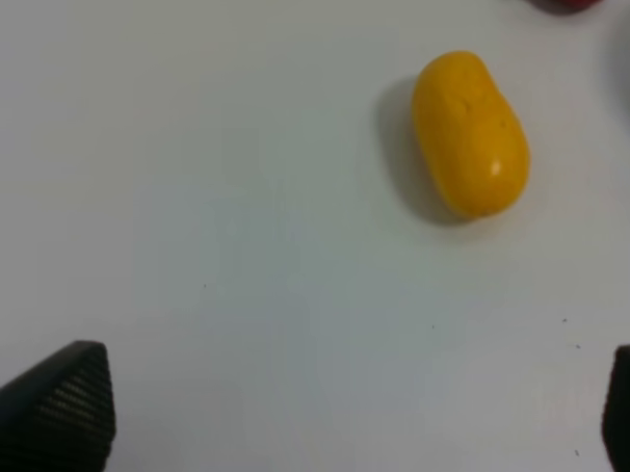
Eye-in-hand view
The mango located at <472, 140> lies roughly 10 in from the fingertips.
